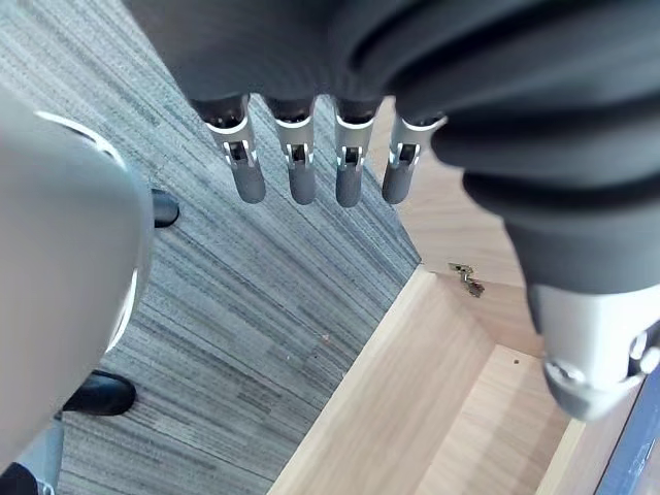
<question>How far from the camera would you say point <251, 386> is? Answer in inches.</question>
<answer>26.2</answer>
<question>If I'm looking through this camera, how far away is point <437, 188>? Answer in inches.</question>
<answer>23.4</answer>
<question>camera distance: point <120, 441> less than point <29, 23>?</question>
<answer>no</answer>
<question>What is the direct line distance between point <351, 159> and point <274, 171>? Answer in inches.</question>
<answer>21.0</answer>
<question>Which is the more distant of point <274, 171> and point <604, 90>?</question>
<answer>point <274, 171></answer>
<question>Distance of point <120, 441> relative to point <604, 90>? Answer in inches.</question>
<answer>29.6</answer>
<question>Distance of point <251, 386> relative to point <437, 188>? Answer in inches.</question>
<answer>21.9</answer>
